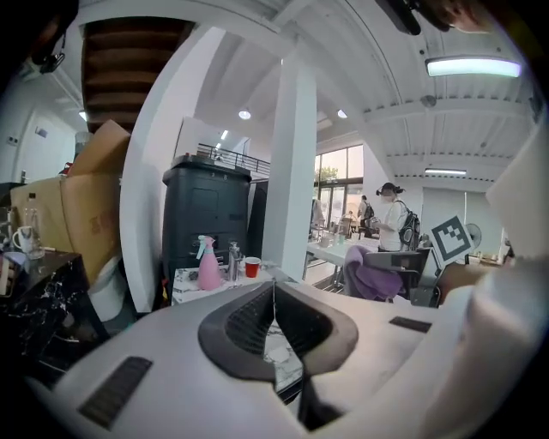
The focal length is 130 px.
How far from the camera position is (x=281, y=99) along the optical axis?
0.785 meters

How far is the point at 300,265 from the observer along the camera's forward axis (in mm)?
827

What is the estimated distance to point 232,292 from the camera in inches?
3.34

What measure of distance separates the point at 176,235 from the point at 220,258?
29.6 cm

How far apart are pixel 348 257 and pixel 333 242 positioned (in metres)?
1.159

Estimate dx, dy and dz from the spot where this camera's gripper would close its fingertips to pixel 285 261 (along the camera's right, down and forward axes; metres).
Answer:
(0.062, 0.195, 0.630)

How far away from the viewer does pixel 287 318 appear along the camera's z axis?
3.33 inches

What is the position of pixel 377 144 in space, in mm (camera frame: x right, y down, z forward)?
(2181, -1586, 2081)

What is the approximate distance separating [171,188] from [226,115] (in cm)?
444.1

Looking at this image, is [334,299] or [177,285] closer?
[334,299]

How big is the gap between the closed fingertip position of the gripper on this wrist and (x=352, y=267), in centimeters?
16.2

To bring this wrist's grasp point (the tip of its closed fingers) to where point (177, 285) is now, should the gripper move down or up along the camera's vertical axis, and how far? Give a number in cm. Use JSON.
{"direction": "down", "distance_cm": 16.0}

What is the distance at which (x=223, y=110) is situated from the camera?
3232mm

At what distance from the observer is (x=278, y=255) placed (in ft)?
2.489

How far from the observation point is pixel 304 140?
2.361 ft

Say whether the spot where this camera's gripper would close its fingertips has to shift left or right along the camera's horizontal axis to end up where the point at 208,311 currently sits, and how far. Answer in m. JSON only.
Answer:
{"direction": "left", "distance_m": 0.044}

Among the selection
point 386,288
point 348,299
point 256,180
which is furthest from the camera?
point 256,180

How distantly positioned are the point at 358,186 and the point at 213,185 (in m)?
5.188

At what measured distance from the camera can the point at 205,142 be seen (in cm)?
421.3

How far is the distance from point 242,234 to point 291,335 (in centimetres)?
83.8

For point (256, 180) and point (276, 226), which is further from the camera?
point (256, 180)

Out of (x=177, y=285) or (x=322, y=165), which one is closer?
(x=177, y=285)

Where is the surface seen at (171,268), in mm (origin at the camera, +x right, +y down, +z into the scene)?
(-594, 287, 618)

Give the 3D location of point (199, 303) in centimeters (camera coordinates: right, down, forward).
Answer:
(-4.6, 5.3, 6.6)

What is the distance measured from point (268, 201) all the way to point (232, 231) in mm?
312

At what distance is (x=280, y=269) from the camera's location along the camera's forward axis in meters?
0.566

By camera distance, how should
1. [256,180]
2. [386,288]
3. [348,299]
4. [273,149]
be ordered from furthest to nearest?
[256,180], [273,149], [386,288], [348,299]
